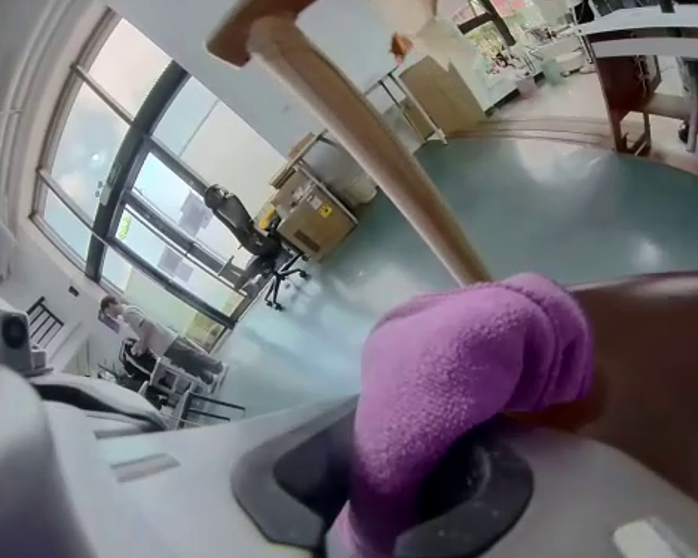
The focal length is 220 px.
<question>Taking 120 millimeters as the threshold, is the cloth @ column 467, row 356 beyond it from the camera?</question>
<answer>No.</answer>
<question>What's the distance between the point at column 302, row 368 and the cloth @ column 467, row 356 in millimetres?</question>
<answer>About 1265 millimeters.</answer>
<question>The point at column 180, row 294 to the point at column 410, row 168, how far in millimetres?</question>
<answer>About 3960 millimeters.</answer>
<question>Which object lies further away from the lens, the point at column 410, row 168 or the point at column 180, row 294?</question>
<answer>The point at column 180, row 294.</answer>
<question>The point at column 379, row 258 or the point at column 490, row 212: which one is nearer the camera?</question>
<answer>The point at column 490, row 212.</answer>
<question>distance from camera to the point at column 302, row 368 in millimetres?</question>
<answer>About 1189 millimeters.</answer>
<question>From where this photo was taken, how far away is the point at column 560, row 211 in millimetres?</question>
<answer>About 523 millimeters.</answer>
